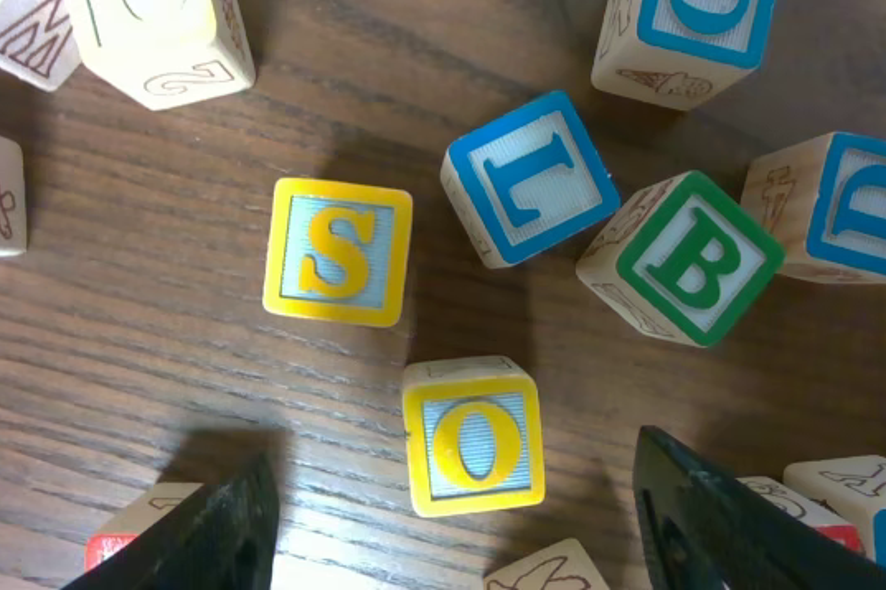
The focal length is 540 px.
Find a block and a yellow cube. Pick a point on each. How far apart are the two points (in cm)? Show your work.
Block: pixel (530, 188), depth ≈ 11.8 cm
Yellow cube: pixel (339, 241), depth ≈ 11.6 cm
Difference in the image plane ≈ 4.3 cm
Depth difference = 11.8 - 11.6 = 0.2 cm
Straight-line distance = √(difference in the image plane² + depth difference²) = √(4.3² + 0.2²) = 4.3 cm
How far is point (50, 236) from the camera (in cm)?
14.1
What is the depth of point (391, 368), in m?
0.146
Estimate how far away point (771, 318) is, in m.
0.152
